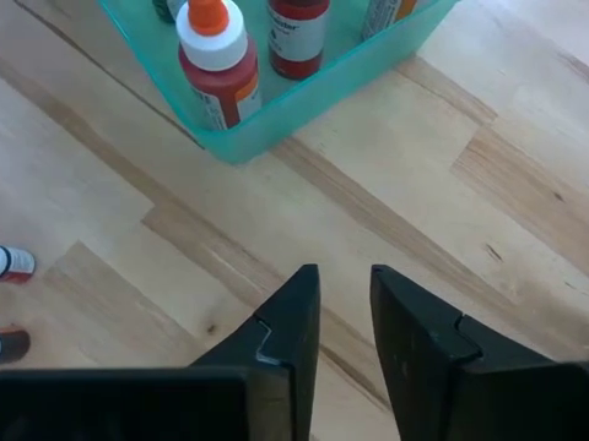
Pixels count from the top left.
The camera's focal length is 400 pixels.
Query: In this picture, how far from the camera is the point at column 152, row 137? Reply in plain English.
Result: Roughly 0.252 m.
Query: From where this photo was taken, how far away is the point at column 432, row 359? Reply in plain English.
Result: Depth: 0.069 m.
Query: Work out how far the point at column 423, row 101 is from the camera's viewpoint. Reply in plain English.
Result: About 0.262 m from the camera.
Query: Let me know whether the point at column 480, row 74 is farther from the camera than 0.2 m. True or false?
Result: True
Query: Could you estimate how far the point at column 204, row 262 is from the camera? Reply in plain English.
Result: Close to 0.237 m.
Query: Compute the depth of the point at column 37, row 300 in camera coordinates. Reply in plain English.
Result: The depth is 0.231 m.
Query: distance from the point at column 37, row 300 to the point at column 432, row 359? Reply in plain English.
Result: Looks like 0.234 m.
